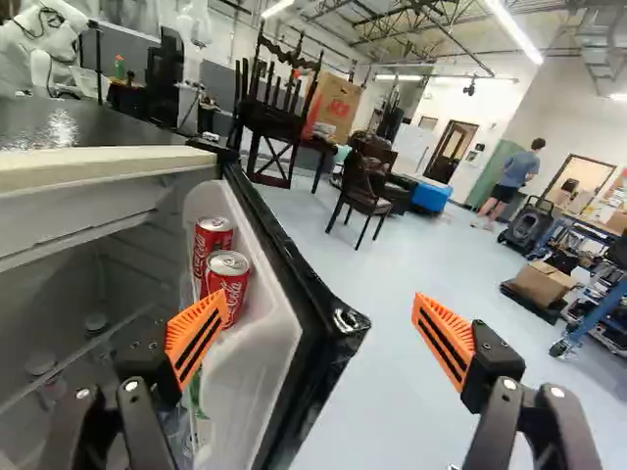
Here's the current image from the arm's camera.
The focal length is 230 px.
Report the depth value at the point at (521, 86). 5.30 meters
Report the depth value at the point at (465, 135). 6.54 meters
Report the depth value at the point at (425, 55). 6.44 meters
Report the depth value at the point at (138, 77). 2.49 meters
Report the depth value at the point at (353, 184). 2.22 meters
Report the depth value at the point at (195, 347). 0.13 meters
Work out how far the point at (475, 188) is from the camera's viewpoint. 6.32 meters
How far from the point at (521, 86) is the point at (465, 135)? 1.51 meters
